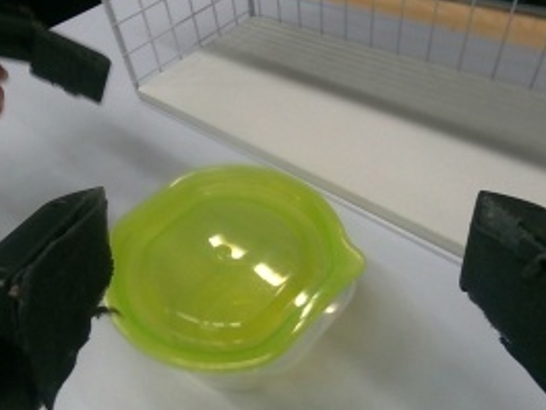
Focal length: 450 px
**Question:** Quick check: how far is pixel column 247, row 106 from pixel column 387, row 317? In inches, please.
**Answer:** Looks like 8 in.

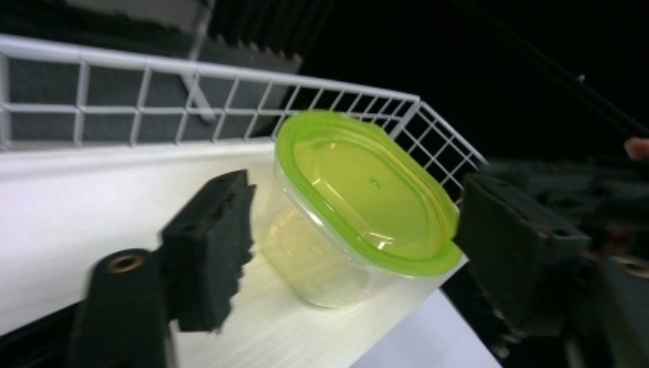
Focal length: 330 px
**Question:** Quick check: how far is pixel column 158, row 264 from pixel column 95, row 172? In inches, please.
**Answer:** Looks like 5 in.

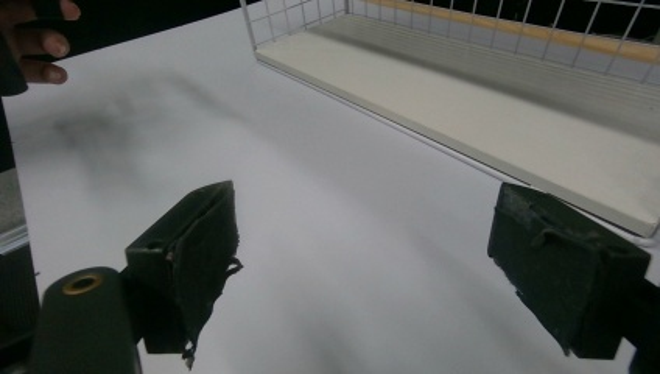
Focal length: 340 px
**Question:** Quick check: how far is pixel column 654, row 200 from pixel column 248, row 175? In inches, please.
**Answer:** Looks like 10 in.

